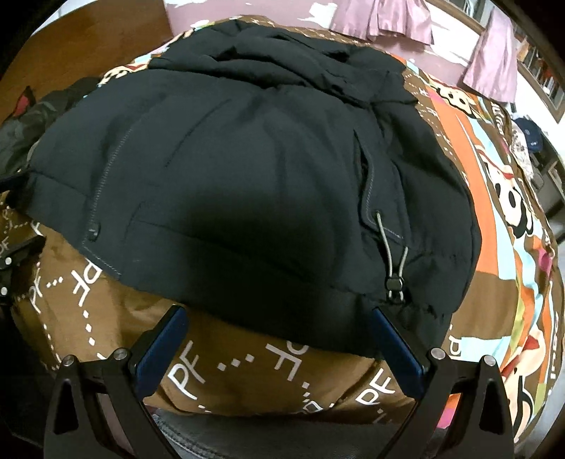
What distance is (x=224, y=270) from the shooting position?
0.395 ft

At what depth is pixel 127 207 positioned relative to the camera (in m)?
0.113

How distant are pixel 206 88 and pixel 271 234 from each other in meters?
0.155

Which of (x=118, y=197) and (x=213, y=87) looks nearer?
(x=118, y=197)

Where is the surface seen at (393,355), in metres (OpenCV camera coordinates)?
(0.051, 0.048, 0.077)

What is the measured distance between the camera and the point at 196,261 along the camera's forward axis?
11.8cm

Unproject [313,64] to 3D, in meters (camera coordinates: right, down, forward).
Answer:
(0.050, -0.262, 0.228)

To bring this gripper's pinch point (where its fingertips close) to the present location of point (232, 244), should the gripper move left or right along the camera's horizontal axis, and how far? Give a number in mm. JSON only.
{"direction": "left", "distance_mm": 28}

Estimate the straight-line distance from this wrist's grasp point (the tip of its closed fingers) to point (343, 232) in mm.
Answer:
59

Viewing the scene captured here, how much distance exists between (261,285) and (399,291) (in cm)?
9.2

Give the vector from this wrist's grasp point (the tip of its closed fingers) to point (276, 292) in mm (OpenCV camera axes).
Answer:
(-2, -10, -6)

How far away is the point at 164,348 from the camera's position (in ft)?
0.252

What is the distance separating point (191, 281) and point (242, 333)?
0.043m

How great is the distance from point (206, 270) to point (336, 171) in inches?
4.05

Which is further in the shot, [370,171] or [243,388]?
[370,171]

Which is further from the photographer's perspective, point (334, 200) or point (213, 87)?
point (213, 87)

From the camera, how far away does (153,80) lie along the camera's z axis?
6.28 inches

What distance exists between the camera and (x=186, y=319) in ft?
0.337

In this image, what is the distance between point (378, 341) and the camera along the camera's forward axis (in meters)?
0.093

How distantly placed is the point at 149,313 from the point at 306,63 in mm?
342

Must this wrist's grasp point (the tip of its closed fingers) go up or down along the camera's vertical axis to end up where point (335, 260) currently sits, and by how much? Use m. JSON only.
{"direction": "up", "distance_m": 0.028}

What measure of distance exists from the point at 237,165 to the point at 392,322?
12.2 cm

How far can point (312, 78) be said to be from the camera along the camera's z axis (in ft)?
0.727

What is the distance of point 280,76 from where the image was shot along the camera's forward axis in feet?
0.723

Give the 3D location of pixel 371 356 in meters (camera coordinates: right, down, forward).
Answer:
(0.060, 0.071, 0.118)
